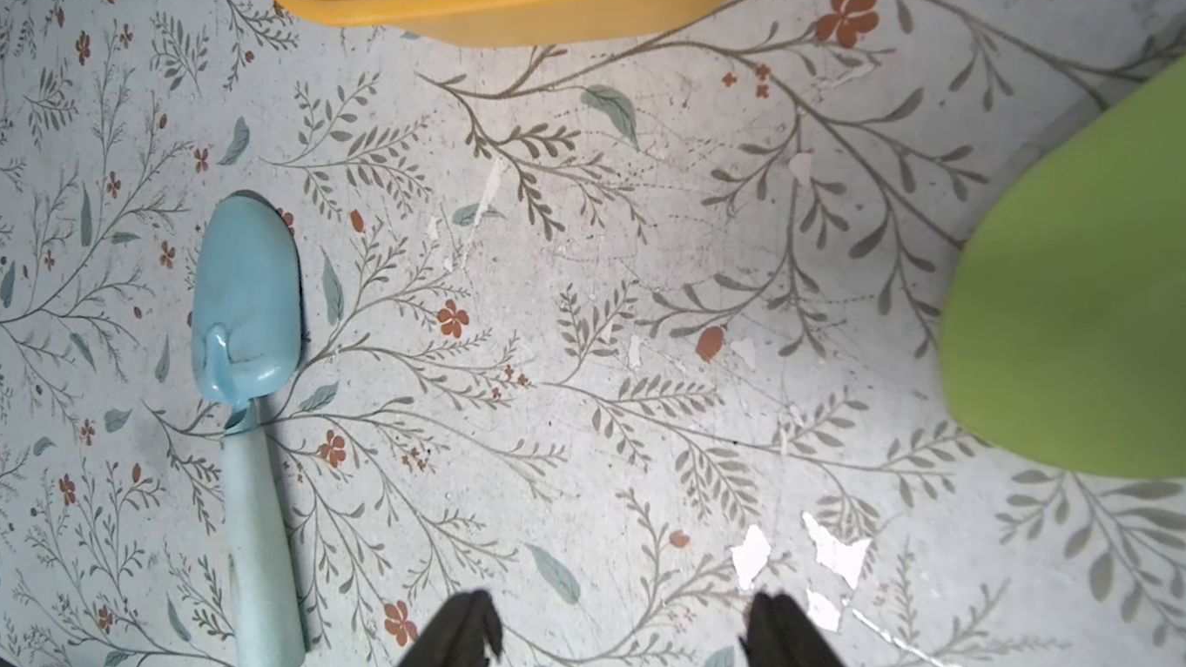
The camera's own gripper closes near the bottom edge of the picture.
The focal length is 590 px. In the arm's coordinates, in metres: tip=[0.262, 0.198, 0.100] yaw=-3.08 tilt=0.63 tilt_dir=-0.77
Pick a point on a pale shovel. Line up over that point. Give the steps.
Pale shovel: at (254, 288)
Where the gripper would land: (761, 466)
Error right in the image ≈ -0.222 m
Error up in the image ≈ 0.048 m
Image right, in the arm's axes = (cos(yaw), sin(yaw)) = (cos(-3.08), sin(-3.08)) = (-0.998, -0.062)
Image up, in the arm's axes = (-sin(yaw), cos(yaw)) = (0.062, -0.998)
Move = error right × image right + error up × image up = -0.222 × (-0.998, -0.062) + 0.048 × (0.062, -0.998) = (0.225, -0.034) m
Target = tip + move = (0.262, 0.198) + (0.225, -0.034) = (0.487, 0.164) m
Length of the move = √(0.225² + (-0.034)²) = 0.228 m
Lined up before the move (within 0.02 m)? 0.228 ≥ 0.02, so no
